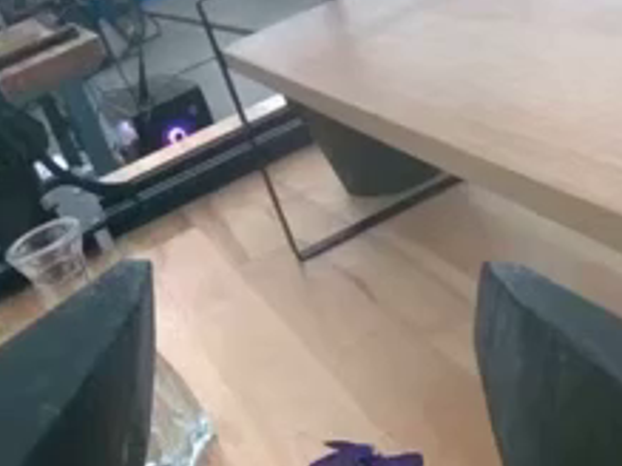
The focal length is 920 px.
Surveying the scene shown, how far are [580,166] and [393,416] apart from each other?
213 millimetres

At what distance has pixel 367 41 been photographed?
434 millimetres

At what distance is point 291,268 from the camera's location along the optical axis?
0.594 m

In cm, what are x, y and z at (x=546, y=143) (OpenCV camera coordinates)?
(6.5, -2.5, 25.9)

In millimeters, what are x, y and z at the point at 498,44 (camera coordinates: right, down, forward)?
(73, -75, 359)

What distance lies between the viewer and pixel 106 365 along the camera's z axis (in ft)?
0.255

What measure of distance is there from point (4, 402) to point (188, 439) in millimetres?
405

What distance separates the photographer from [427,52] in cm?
38.2

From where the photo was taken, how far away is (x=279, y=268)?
1.965 ft

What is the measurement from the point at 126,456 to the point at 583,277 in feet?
1.364

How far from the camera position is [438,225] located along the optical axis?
1.901 ft

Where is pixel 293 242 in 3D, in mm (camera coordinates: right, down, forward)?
(-13, 6, 622)

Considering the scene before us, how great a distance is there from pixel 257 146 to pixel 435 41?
0.416 metres

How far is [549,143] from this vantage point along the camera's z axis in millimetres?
259

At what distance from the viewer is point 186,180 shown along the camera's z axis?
785mm

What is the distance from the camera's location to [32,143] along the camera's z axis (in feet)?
2.336
